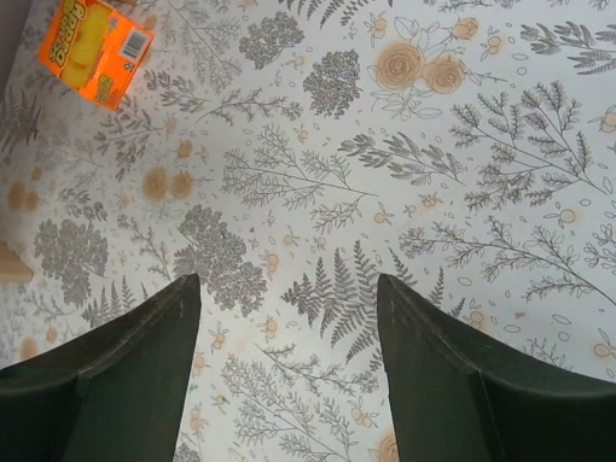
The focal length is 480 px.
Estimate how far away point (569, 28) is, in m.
0.331
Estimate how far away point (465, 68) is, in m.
0.365
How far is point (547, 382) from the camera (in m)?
0.067
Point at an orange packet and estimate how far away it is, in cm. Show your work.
Location: (93, 50)
Opposite edges: (71, 87), (113, 9)
Size in pixels = sqrt((113 - 71)^2 + (87 - 9)^2) = 89 px
True size ≈ 10.3 cm
Depth = focal length * true size / size in pixels = 480 * 10.3 / 89 = 55.6 cm
